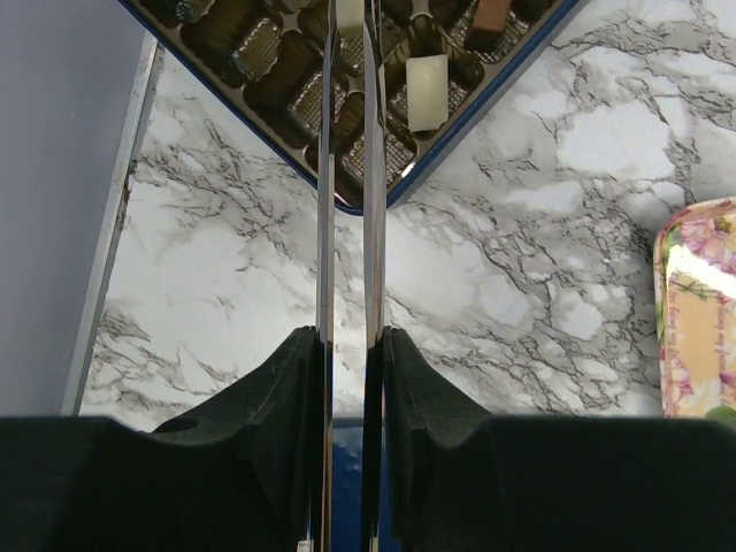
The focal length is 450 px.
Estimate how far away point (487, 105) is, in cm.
22.3
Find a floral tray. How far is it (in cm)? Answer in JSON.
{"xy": [696, 244], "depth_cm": 23.6}
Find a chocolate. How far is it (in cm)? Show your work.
Position in the image: (478, 39)
Opposite edges: (473, 19), (504, 29)
Apparent span = √((504 − 473)² + (29 − 19)²) = 33 px
True span ≈ 1.5 cm
Depth = focal length × true span / apparent span = 450 × 1.5 / 33 = 20.5 cm
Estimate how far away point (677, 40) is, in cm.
22.3
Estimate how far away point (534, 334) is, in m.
0.26
